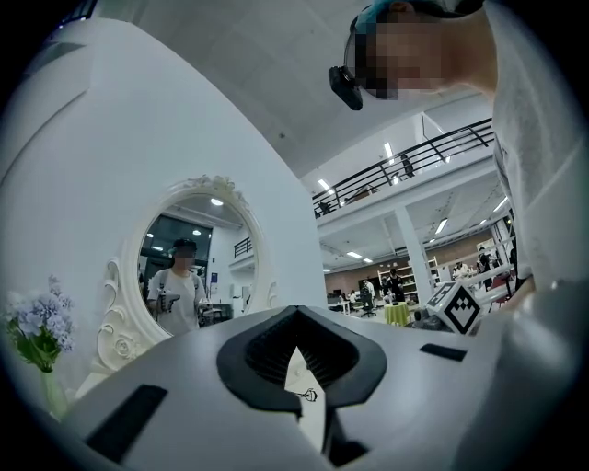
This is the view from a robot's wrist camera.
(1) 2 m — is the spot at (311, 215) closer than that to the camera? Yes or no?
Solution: yes
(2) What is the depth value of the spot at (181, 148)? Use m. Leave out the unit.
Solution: 0.44
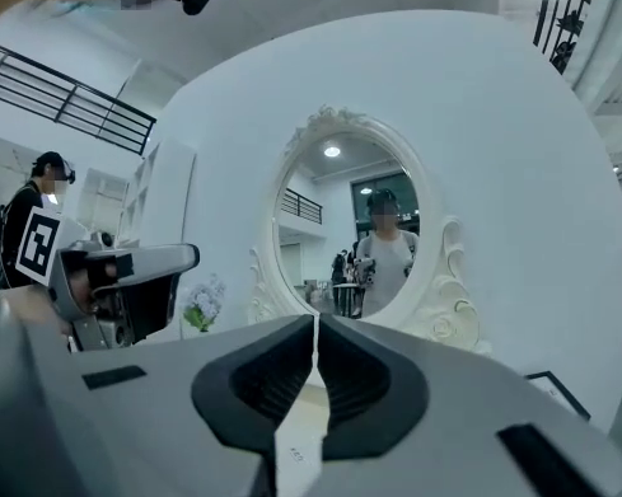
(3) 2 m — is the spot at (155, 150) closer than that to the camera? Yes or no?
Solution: yes
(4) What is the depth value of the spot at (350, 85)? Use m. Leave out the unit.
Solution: 0.52
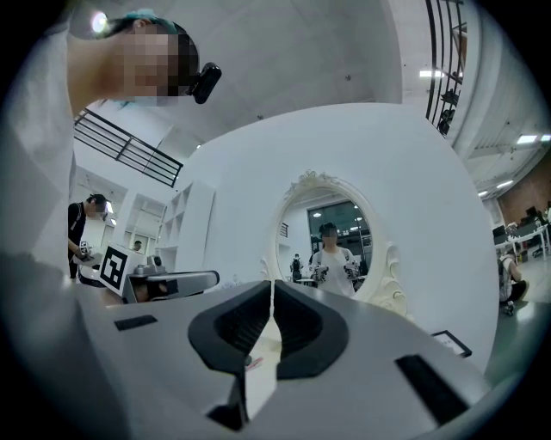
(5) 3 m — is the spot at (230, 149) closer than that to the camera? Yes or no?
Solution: yes
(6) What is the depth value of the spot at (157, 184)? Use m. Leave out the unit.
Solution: 2.31
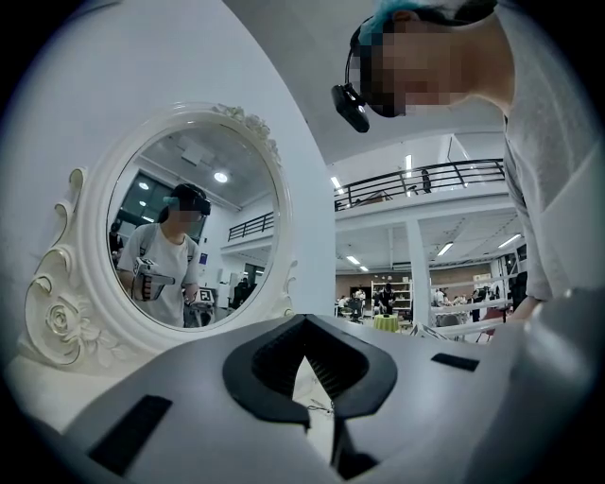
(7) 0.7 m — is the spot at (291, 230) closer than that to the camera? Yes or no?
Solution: yes
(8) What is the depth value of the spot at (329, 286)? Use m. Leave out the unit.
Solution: 0.89
